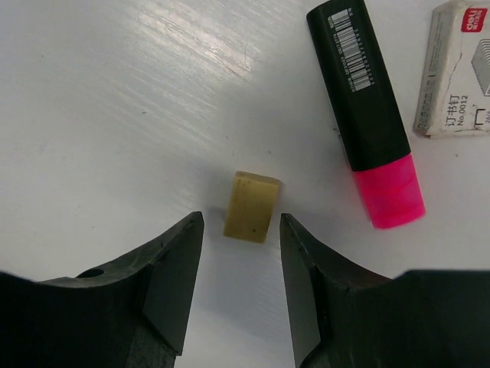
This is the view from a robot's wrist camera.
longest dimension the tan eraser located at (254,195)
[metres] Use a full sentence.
The true length of the tan eraser located at (254,195), not its pixel size, is 0.033 metres.

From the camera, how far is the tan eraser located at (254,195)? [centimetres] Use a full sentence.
Seen from the camera, the tan eraser located at (254,195) lies at a depth of 14.5 centimetres.

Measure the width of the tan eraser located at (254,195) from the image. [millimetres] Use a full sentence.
The tan eraser located at (254,195) has a width of 21 millimetres.

